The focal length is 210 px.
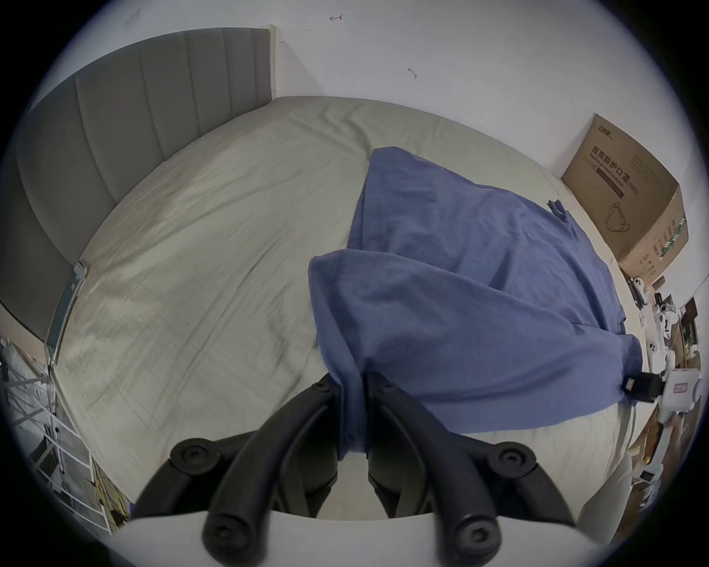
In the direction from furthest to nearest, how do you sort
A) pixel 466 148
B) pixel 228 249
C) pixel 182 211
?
pixel 466 148 → pixel 182 211 → pixel 228 249

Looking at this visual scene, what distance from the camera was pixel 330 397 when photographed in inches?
3.16

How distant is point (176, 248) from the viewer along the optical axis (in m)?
0.170

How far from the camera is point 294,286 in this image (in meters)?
0.162

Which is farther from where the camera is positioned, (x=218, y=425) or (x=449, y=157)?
(x=449, y=157)

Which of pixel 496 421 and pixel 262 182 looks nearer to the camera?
pixel 496 421

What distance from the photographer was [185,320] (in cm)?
13.4

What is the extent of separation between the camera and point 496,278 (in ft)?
0.615

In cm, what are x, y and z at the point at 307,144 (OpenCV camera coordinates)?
(-8.2, -24.6, 30.9)

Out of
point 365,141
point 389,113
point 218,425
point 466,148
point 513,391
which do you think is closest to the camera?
point 218,425

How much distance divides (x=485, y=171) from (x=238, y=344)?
51.5 centimetres

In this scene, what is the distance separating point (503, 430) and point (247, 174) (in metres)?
0.406

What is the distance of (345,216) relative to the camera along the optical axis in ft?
0.693

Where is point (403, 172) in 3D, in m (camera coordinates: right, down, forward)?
(0.069, -0.157, 0.263)

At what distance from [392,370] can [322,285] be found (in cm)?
8.0

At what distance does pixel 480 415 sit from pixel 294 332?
0.151 m

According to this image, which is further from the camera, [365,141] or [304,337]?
[365,141]

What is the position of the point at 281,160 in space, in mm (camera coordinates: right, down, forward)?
(-112, -190, 273)

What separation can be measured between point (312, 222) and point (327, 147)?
0.199 m

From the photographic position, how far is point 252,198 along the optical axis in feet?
0.715

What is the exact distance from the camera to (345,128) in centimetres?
37.1

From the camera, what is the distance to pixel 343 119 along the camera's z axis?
416mm

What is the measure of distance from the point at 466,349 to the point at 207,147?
0.558 meters
